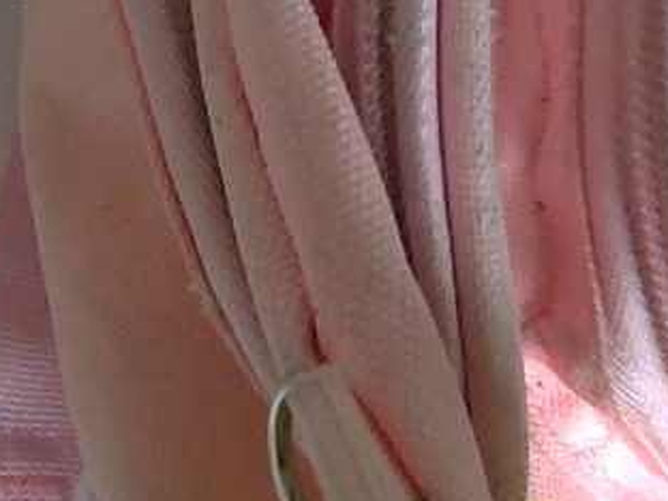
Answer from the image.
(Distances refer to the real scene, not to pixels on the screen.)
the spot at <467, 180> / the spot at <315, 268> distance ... 1.5 centimeters
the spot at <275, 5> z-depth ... 6.7 centimeters
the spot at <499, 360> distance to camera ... 7.1 centimeters
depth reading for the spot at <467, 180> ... 7.1 centimeters
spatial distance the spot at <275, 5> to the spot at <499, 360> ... 3.4 centimeters
